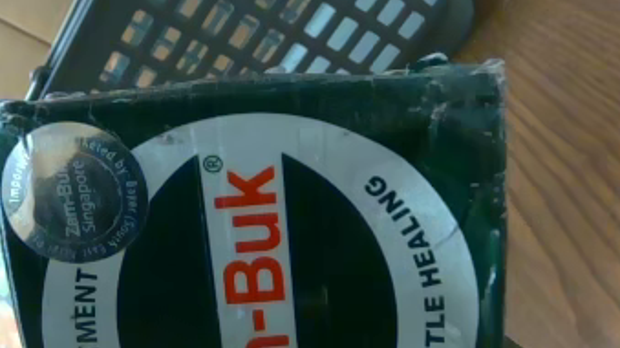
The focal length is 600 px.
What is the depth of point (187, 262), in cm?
6.8
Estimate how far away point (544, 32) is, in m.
0.406
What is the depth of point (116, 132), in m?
0.067
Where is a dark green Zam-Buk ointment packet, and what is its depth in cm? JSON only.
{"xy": [253, 222], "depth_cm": 6.8}
